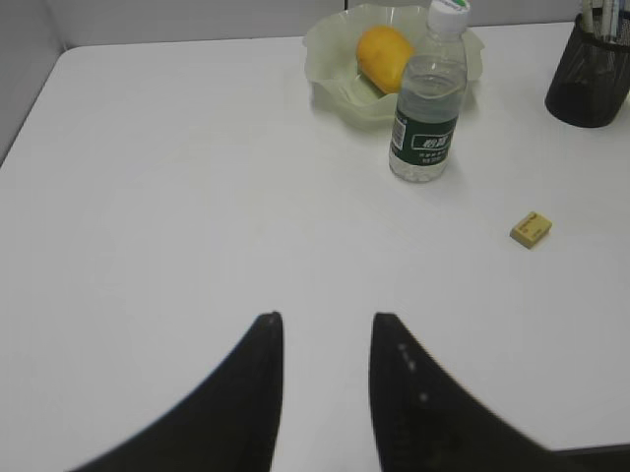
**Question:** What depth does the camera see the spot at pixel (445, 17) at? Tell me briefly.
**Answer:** Its depth is about 15.0in.

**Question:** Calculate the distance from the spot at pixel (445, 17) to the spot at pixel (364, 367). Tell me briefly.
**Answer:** 10.9in or so.

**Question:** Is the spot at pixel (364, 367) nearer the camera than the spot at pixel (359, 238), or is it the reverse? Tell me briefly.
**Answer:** That's the spot at pixel (364, 367).

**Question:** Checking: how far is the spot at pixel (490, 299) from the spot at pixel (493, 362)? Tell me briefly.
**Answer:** Looks like 2.2in.

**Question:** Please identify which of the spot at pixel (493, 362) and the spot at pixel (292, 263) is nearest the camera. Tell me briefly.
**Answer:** The spot at pixel (493, 362) is closer to the camera.

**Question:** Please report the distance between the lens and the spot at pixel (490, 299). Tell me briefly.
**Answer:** Close to 15.8in.

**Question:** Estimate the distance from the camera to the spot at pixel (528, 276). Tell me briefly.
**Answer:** Maybe 16.4in.

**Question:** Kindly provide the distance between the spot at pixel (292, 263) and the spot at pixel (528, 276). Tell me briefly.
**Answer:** Roughly 8.0in.

